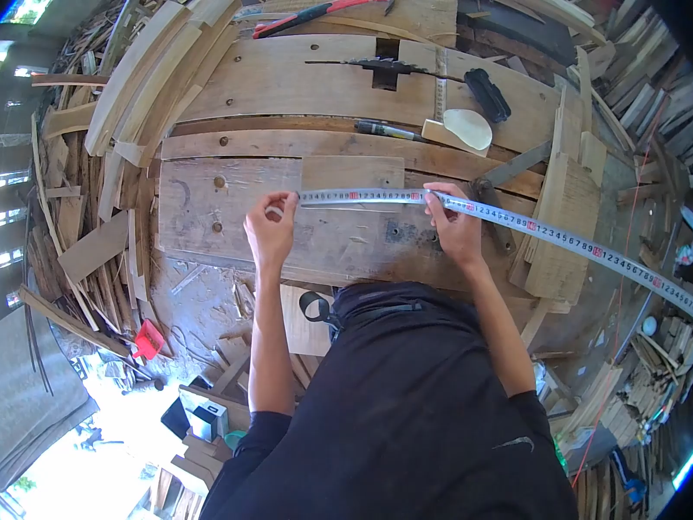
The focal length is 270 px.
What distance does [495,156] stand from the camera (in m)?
0.43

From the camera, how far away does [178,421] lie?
1044mm

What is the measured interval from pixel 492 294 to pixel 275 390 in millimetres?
370

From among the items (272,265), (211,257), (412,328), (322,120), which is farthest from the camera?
(211,257)

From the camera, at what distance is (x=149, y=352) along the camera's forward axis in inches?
64.17

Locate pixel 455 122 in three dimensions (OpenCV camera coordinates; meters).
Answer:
(0.190, -0.237, 0.390)

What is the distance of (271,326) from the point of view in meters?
0.38

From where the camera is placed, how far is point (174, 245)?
0.52 metres

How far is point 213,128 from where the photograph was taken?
45.9cm

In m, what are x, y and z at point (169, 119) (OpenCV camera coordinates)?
(-0.376, -0.306, 0.421)

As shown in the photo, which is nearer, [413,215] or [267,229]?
[267,229]

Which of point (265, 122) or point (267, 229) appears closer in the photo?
point (267, 229)

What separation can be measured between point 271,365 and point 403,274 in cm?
28.2

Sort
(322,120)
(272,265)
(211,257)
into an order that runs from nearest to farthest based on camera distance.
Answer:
(272,265) → (322,120) → (211,257)

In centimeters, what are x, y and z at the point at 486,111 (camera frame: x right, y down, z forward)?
(26.7, -28.0, 39.7)

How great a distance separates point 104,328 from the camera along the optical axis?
146.2cm

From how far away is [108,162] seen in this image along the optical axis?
3.626ft

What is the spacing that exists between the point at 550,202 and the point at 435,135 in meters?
0.25

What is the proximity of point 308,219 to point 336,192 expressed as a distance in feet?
0.28

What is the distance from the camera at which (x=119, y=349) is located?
5.378ft

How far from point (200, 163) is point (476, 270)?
22.00 inches

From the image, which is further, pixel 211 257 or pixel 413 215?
pixel 211 257

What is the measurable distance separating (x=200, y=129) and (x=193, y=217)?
194 mm
